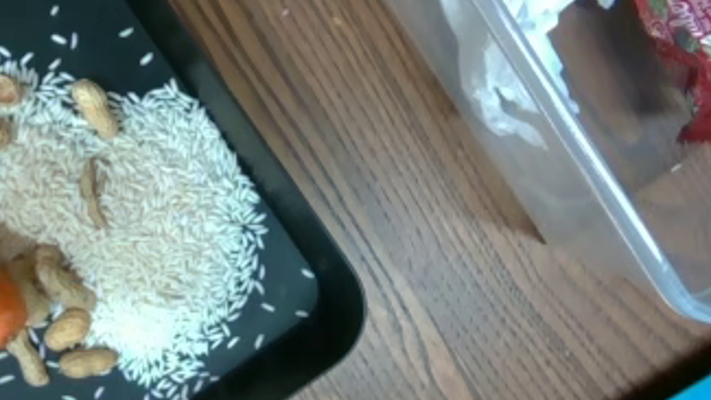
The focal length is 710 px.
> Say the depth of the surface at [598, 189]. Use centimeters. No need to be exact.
around 23 cm
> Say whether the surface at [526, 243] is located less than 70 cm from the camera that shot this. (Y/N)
Y
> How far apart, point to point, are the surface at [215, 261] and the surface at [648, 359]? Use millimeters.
around 203 mm
